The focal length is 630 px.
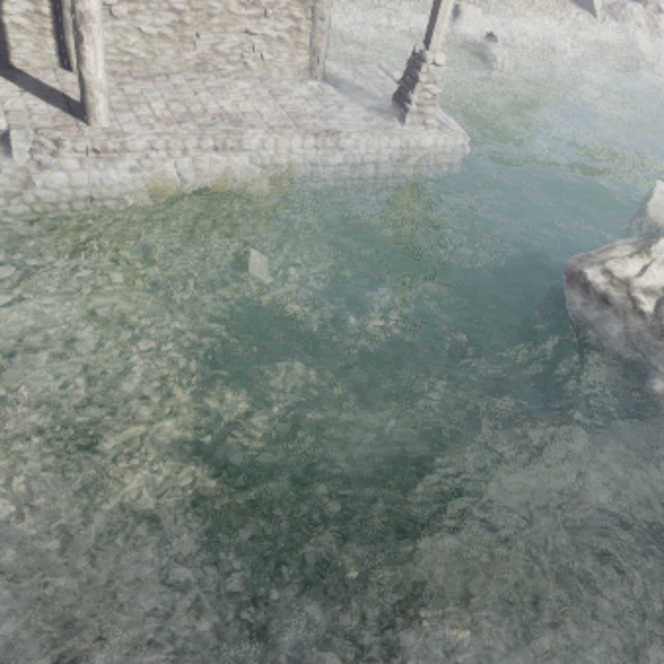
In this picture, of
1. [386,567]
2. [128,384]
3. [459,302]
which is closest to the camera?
[386,567]

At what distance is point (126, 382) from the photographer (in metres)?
9.04

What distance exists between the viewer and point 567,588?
7.36 metres

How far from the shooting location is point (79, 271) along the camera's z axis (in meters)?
10.5

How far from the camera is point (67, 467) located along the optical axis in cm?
797

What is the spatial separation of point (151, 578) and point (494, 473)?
4.56 m

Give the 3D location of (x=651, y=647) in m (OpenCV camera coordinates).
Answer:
(3.76, 3.71, 6.81)

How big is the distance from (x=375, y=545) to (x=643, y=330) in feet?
18.7

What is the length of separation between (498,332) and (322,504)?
473 cm

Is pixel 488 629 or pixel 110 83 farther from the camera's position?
pixel 110 83

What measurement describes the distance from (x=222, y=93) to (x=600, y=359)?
30.0 ft

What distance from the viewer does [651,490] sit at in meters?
8.64

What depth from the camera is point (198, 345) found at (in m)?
9.67

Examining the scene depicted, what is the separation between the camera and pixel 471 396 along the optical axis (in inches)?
377

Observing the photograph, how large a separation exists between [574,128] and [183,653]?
16144 mm

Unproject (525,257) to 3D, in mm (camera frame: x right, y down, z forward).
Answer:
(4064, -1531, 12614)

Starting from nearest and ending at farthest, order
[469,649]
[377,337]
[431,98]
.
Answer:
1. [469,649]
2. [377,337]
3. [431,98]

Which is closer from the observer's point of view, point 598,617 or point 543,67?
point 598,617

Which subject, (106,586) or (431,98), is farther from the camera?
(431,98)

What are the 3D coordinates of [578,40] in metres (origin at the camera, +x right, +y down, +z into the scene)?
(8.42, -9.85, 20.57)

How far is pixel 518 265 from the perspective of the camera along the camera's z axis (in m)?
12.4

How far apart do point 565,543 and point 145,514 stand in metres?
5.25

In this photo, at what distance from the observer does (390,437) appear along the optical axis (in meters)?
8.87
